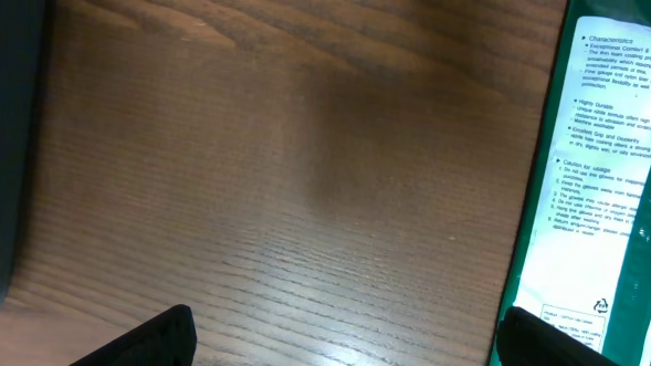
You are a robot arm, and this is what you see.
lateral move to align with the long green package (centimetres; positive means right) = 13.9
